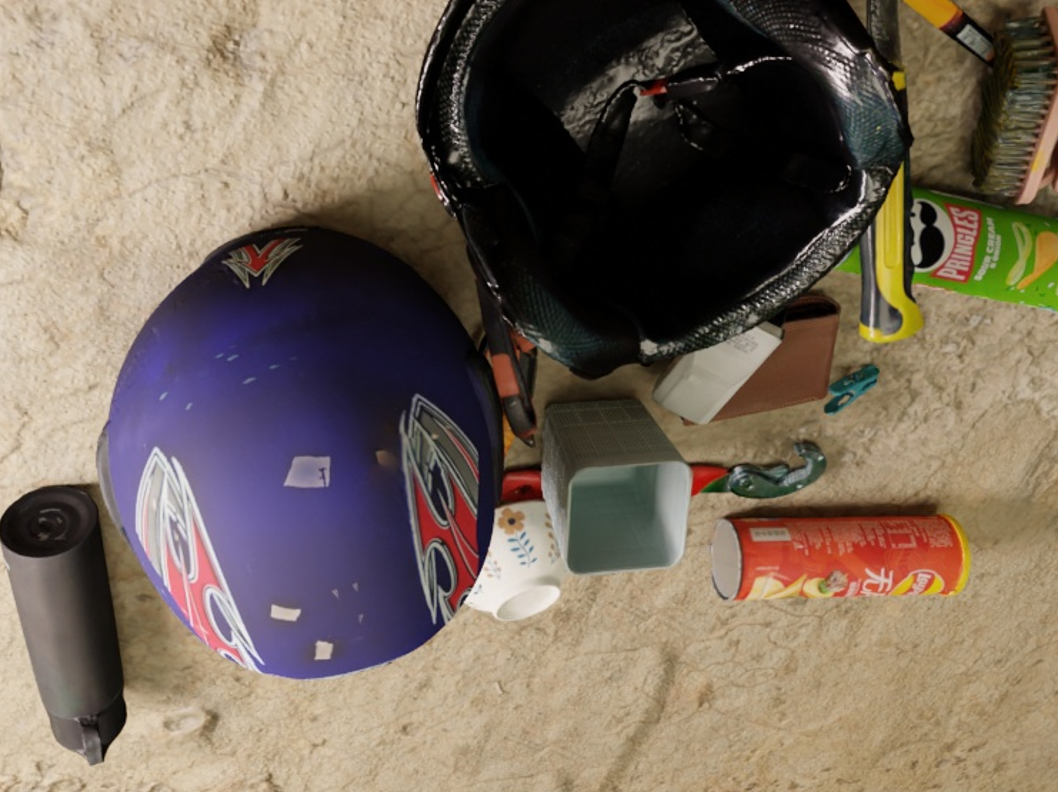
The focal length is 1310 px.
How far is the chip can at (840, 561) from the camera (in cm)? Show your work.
Opposite edges: (711, 558), (969, 555)
Real size across the line of sight ≈ 22.0 cm
Apparent size = √((969 − 711)² + (558 − 555)²) = 258 px
Depth = focal length × real size / apparent size = 1310 × 22.0 / 258 = 111.7 cm
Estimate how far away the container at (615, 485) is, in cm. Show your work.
Opposite edges: (615, 398), (615, 572)
Real size across the line of sight ≈ 12.8 cm
Apparent size = 572 − 398 = 174 px
Depth = focal length × real size / apparent size = 1310 × 12.8 / 174 = 96.4 cm
